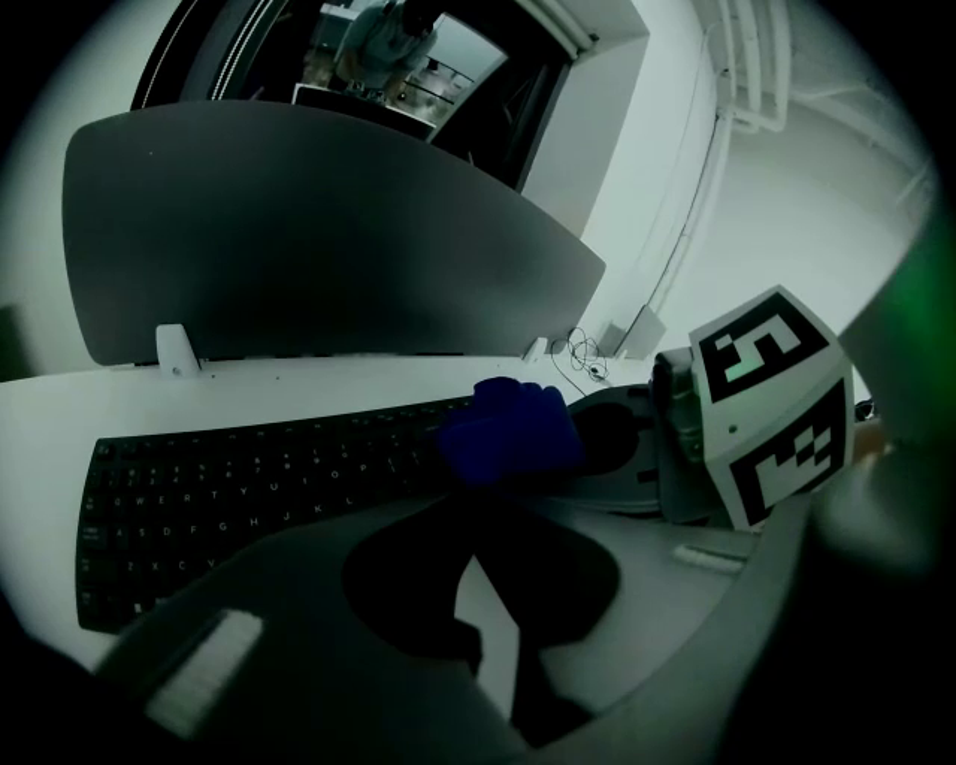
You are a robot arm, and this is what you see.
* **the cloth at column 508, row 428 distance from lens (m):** 0.121
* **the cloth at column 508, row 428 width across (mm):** 79
